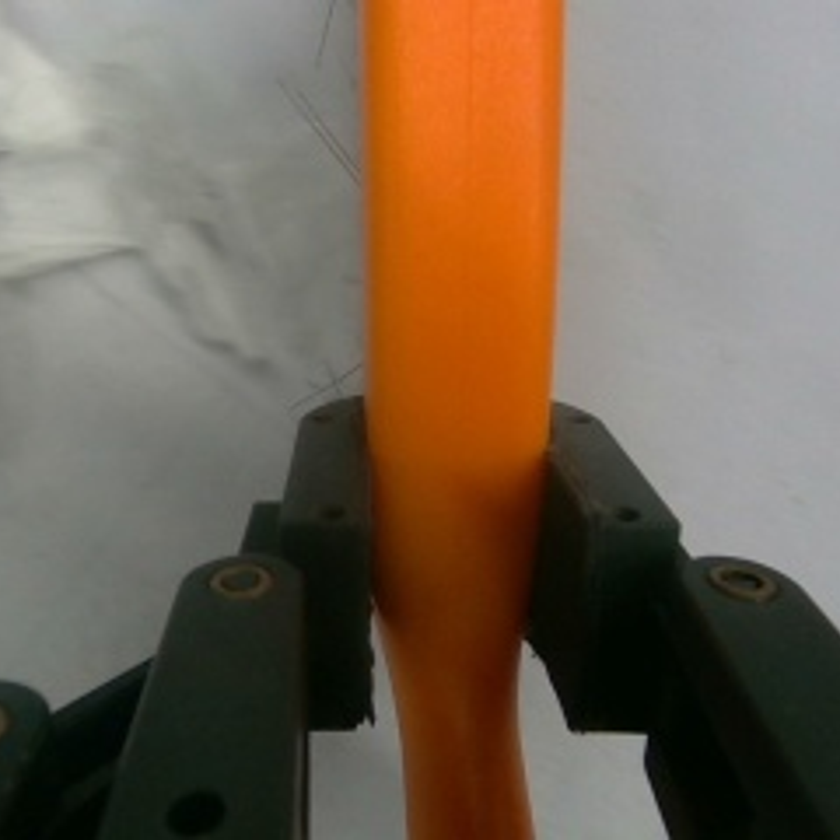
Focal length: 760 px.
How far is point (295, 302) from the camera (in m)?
0.16
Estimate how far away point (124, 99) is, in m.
0.15
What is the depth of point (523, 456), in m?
0.09
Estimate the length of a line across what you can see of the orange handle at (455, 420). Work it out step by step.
Real size ≈ 2.1 cm
Endpoints: (369, 420), (547, 420)
Apparent size = 547 − 369 = 178 px
